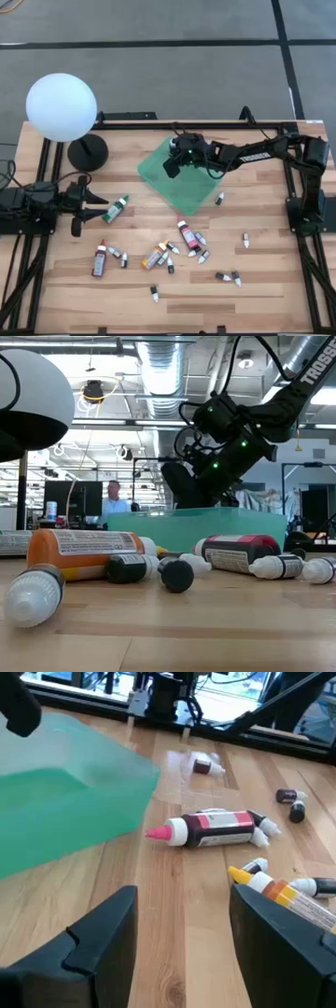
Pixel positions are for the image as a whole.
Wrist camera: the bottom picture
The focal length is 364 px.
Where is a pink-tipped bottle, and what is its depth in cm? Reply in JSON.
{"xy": [214, 828], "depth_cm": 37.1}
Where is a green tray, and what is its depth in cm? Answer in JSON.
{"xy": [17, 843], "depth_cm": 27.7}
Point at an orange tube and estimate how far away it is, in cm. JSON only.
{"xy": [302, 903], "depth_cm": 28.7}
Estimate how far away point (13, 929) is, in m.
0.256
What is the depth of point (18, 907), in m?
0.272
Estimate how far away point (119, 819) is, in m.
0.352
